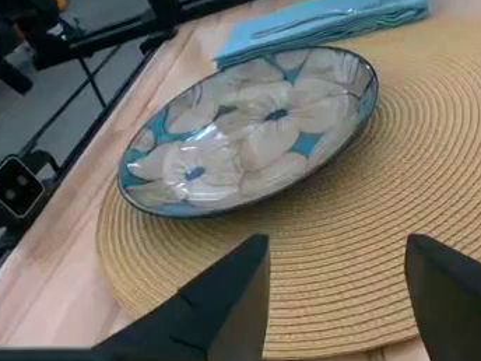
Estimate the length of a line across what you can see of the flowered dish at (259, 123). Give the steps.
Physical size ≈ 20.6 cm
Edge pixels: (119, 187), (375, 78)
Size in the image = sqrt((375 - 119)^2 + (187 - 78)^2) = 278 px
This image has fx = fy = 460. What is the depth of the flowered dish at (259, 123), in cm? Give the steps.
Distance = focal length * physical size / size in the image = 460 * 20.6 / 278 = 34.1 cm
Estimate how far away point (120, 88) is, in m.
0.586
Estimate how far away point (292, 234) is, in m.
0.274
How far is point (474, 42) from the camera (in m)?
0.376
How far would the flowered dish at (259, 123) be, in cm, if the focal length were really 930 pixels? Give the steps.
Distance = focal length * physical size / size in the image = 930 * 20.6 / 278 = 68.9 cm
